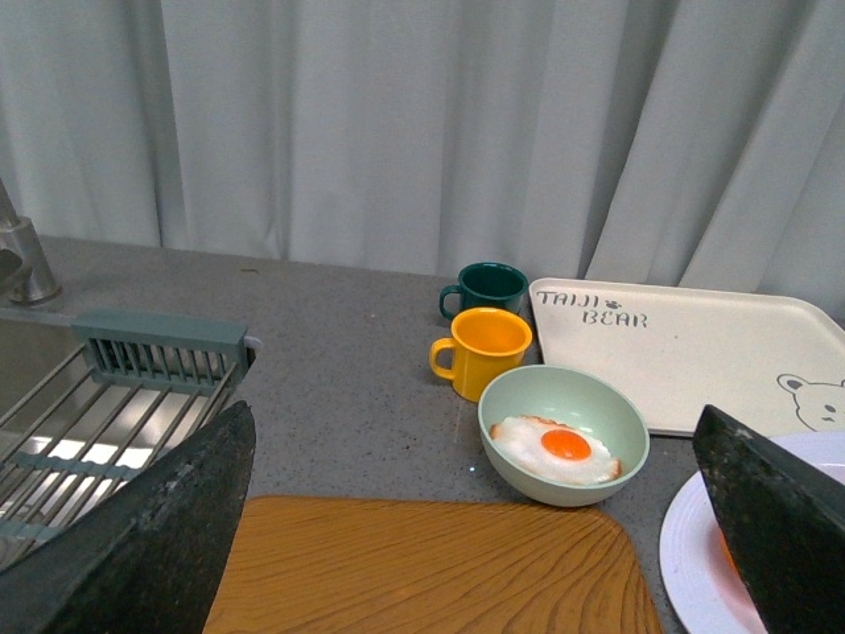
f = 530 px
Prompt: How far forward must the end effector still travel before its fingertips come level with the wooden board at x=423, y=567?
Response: About 14.8 centimetres

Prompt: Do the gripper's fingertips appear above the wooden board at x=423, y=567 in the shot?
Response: Yes

